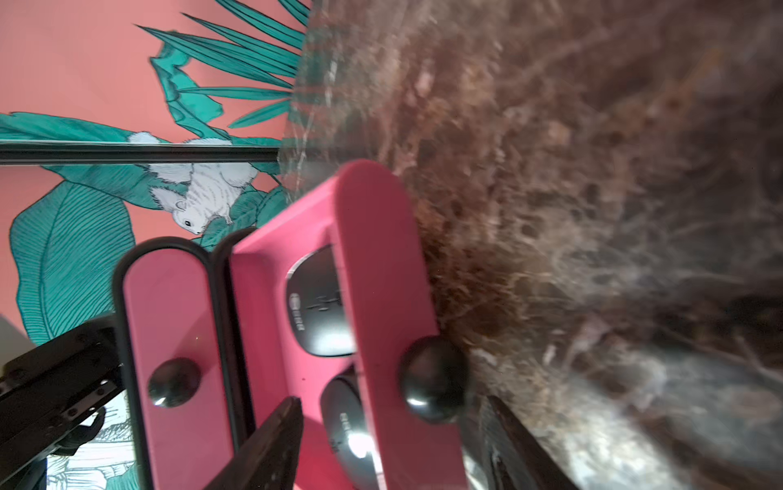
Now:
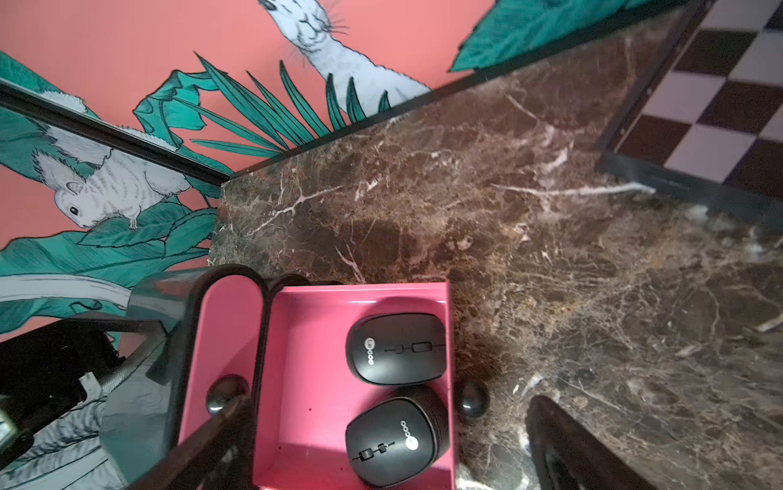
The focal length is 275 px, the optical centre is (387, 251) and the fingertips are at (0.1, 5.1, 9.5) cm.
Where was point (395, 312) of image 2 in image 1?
[313, 251]
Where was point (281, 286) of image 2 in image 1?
[229, 248]
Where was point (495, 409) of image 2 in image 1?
[516, 389]
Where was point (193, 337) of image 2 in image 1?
[127, 325]
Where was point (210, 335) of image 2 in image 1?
[145, 319]
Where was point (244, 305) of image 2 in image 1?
[180, 279]
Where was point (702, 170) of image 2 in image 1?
out of view
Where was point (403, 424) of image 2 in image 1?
[345, 417]
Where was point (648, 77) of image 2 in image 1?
out of view
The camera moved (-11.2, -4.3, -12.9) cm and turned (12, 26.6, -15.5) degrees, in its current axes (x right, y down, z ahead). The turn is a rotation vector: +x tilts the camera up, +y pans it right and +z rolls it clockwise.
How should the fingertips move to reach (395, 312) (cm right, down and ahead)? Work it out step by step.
Match in image 1: (313, 251)
Lens distortion: small
With the camera's turn undone = (313, 251) rotated by (-12, -26.6, 15.5) degrees = (136, 271)
Disparity in x = 136 - 395 = -259 px
Pixels from centre = 136 - 387 = -251 px
Depth = (focal length * move right - pixels from centre * move ahead) / disparity = (275 * (-11.2) - (-251) * (-12.9)) / (-259) = (-3080 - 3237.9) / (-259) = -6317.9 / (-259) = 24.4 cm
Right of the camera ~ 0.7 cm
Down from the camera ~ 5.1 cm
From the fingertips = (right, down, depth) - fingertips = (0.7, 5.1, 24.4) - (0.1, 5.1, 9.5) = (0.6, 0.0, 14.9) cm
Would the fingertips close on that exact spot? no
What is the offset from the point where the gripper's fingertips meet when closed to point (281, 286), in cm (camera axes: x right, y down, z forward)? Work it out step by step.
Match in image 1: (229, 248)
Lens distortion: small
With the camera's turn undone = (229, 248) rotated by (-12, -26.6, 15.5) degrees = (-24, 231)
Disparity in x = -24 - 281 = -305 px
Pixels from centre = -24 - 387 = -411 px
Depth = (focal length * move right - pixels from centre * move ahead) / disparity = (275 * (-11.2) - (-411) * (-12.9)) / (-305) = (-3080 - 5301.9) / (-305) = -8381.9 / (-305) = 27.5 cm
Right of the camera ~ -10.7 cm
Down from the camera ~ 3.3 cm
From the fingertips = (right, down, depth) - fingertips = (-10.7, 3.3, 27.5) - (0.1, 5.1, 9.5) = (-10.8, -1.8, 18.0) cm
Would the fingertips close on that exact spot? no
